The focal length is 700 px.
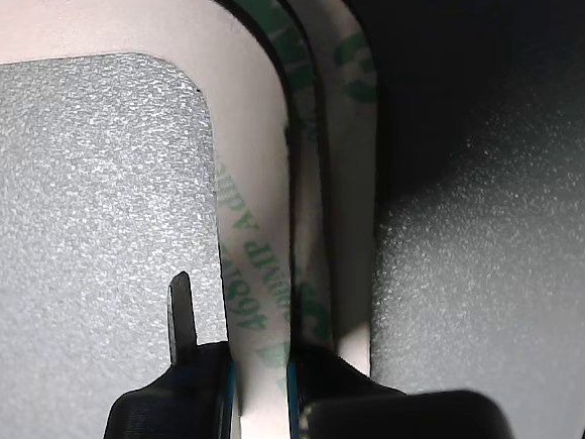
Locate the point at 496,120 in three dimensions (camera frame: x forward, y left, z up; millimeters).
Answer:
(128, -39, 19)

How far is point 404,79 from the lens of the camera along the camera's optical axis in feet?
0.409

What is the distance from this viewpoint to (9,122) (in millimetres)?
131

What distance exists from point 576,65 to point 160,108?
81 millimetres

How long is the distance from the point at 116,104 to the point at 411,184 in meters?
0.060

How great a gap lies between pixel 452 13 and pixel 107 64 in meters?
0.065

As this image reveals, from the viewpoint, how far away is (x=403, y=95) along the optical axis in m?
0.126

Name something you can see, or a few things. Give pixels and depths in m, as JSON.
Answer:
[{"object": "textured mat", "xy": [91, 195], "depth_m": 0.140}]

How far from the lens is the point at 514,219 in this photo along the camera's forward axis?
0.139 metres

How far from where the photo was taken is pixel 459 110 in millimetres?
127

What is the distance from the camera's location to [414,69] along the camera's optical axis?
0.123m

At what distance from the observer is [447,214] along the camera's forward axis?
0.139 metres

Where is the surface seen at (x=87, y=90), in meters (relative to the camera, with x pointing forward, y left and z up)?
(0.127, 0.040, 0.025)

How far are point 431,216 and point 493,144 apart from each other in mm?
20

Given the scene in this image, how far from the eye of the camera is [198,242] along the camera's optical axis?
0.145 meters
